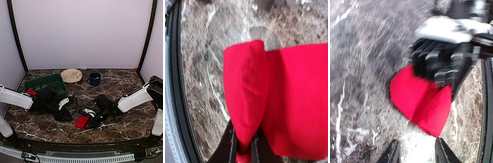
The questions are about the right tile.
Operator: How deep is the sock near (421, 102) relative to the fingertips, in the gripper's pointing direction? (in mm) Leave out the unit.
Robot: 69
